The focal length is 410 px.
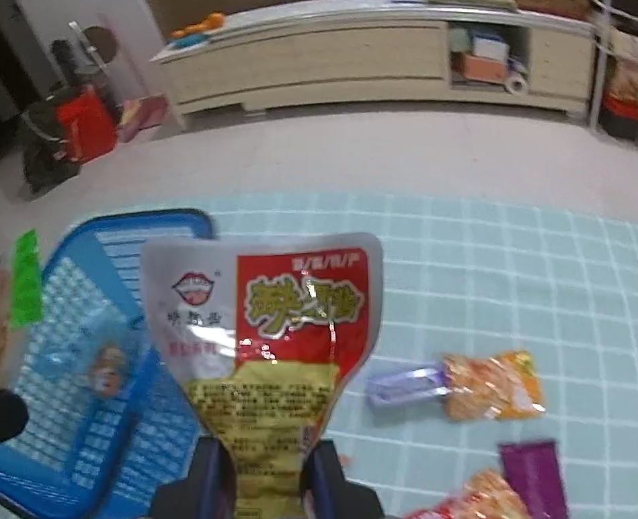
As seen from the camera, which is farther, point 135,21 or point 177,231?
point 135,21

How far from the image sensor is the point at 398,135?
54.16 inches

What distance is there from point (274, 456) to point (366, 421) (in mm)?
217

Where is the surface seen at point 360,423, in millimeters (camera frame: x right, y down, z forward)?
(35, 129, 311)

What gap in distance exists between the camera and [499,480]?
0.834 ft

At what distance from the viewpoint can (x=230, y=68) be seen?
1471 millimetres

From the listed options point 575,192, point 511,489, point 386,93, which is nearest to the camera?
point 511,489

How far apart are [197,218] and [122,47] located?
193.3cm

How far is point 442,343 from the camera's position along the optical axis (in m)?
0.35

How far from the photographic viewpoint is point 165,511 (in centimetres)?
7.3

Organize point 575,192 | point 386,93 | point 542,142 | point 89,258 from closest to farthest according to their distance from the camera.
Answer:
point 89,258, point 575,192, point 542,142, point 386,93

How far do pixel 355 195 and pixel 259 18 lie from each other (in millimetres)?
1244

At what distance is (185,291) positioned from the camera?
5.02 inches

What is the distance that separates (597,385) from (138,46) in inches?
84.19

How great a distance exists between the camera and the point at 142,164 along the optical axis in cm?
159.7

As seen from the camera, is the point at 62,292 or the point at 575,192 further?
the point at 575,192

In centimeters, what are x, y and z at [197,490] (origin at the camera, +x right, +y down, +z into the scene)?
(-2.7, 5.2, 8.0)

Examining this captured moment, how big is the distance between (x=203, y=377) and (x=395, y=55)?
4.925 ft

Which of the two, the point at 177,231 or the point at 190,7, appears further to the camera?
the point at 190,7

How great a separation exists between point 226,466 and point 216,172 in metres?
1.40

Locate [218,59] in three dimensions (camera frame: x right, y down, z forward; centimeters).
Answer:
(-35.3, -79.1, 144.3)

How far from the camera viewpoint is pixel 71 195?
1589mm

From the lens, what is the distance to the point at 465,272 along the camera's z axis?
39.9 centimetres
